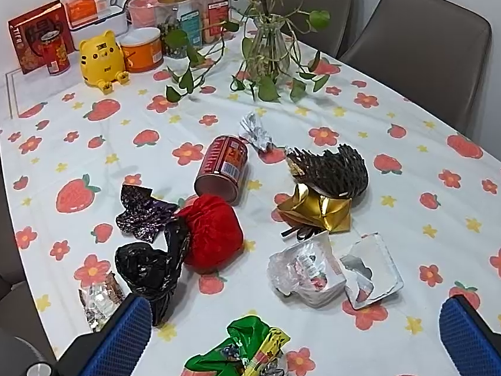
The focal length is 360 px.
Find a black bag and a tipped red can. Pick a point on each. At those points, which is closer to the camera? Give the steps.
Black bag: at (151, 273), depth ≈ 36.9 cm
Tipped red can: at (222, 170), depth ≈ 49.1 cm
Comparison: 36.9 < 49.1
Answer: black bag
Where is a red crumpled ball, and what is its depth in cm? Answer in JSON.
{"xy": [211, 238], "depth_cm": 42.3}
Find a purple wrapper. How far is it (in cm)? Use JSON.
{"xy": [142, 214], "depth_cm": 47.3}
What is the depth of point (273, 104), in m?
0.707
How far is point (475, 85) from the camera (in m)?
0.994
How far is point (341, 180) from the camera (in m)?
0.488
